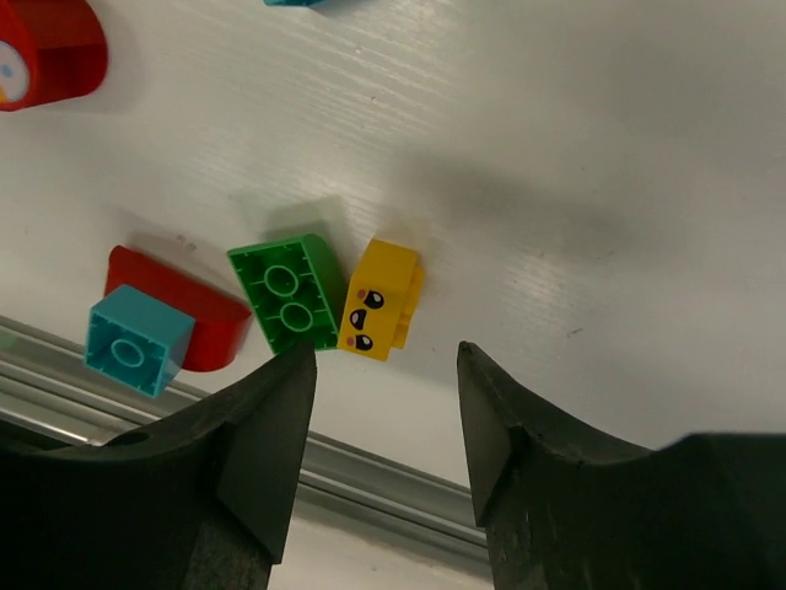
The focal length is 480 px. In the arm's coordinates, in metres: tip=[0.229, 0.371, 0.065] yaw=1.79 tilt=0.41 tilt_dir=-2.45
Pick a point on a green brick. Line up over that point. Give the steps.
Green brick: pixel (292, 282)
Where the gripper would land: (398, 318)
Gap right in the image: about -0.043 m
Gap up in the image: about 0.004 m
Image right, in the arm's axes = (cos(yaw), sin(yaw)) = (cos(1.79), sin(1.79)) = (-0.217, 0.976)
Image up, in the arm's axes = (-sin(yaw), cos(yaw)) = (-0.976, -0.217)
Move = gap right * image right + gap up * image up = -0.043 * (-0.217, 0.976) + 0.004 * (-0.976, -0.217) = (0.005, -0.043) m
New position = tip + move = (0.229, 0.371) + (0.005, -0.043) = (0.234, 0.328) m
Distance to move = sqrt(0.005^2 + (-0.043)^2) = 0.043 m
Lined up before the move (within 0.02 m)? 0.043 >= 0.02, so no
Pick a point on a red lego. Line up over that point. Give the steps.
Red lego: pixel (222, 318)
Where the gripper would land: (398, 318)
Gap right in the image: about -0.076 m
Gap up in the image: about -0.017 m
Image right, in the arm's axes = (cos(yaw), sin(yaw)) = (cos(1.79), sin(1.79)) = (-0.217, 0.976)
Image up, in the arm's axes = (-sin(yaw), cos(yaw)) = (-0.976, -0.217)
Move = gap right * image right + gap up * image up = -0.076 * (-0.217, 0.976) + (-0.017) * (-0.976, -0.217) = (0.033, -0.070) m
New position = tip + move = (0.229, 0.371) + (0.033, -0.070) = (0.262, 0.301) m
Distance to move = sqrt(0.033^2 + (-0.070)^2) = 0.077 m
Lined up before the move (within 0.02 m)? 0.077 >= 0.02, so no
